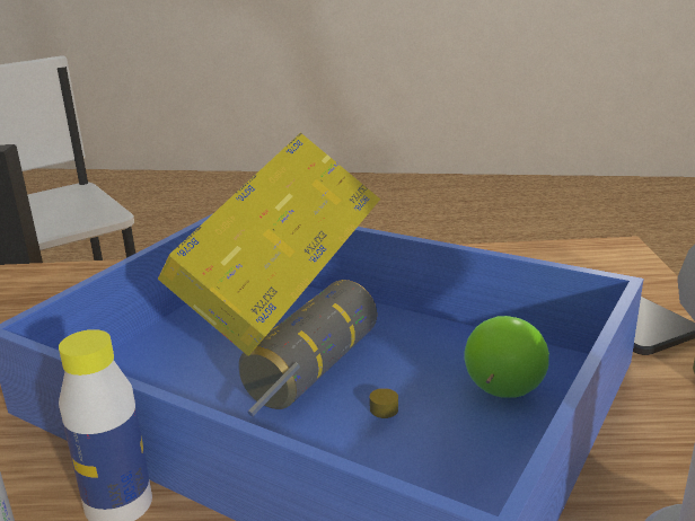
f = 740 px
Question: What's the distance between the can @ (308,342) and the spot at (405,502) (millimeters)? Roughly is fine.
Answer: The actual distance between the can @ (308,342) and the spot at (405,502) is close to 202 mm.

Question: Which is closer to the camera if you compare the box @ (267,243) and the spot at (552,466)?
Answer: The box @ (267,243) and the spot at (552,466) differ in depth, and the closer of them is the spot at (552,466).

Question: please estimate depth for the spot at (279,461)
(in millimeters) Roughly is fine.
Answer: The camera sees the spot at (279,461) at a depth of 414 mm.

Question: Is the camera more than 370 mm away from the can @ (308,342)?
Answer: Yes.

